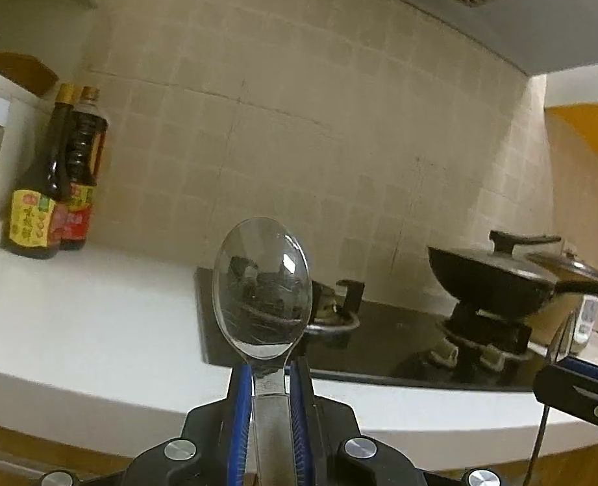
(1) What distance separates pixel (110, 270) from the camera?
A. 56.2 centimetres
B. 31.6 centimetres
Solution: A.
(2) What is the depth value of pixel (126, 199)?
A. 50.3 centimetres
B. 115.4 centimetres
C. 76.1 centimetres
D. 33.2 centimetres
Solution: C.
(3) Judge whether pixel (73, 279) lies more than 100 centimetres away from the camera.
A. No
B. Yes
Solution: A.
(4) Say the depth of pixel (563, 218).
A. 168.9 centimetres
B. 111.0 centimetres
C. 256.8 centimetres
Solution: B.
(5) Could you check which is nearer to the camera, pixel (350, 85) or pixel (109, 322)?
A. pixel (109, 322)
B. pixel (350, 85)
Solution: A.
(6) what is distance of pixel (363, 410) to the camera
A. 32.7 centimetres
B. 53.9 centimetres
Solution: A.
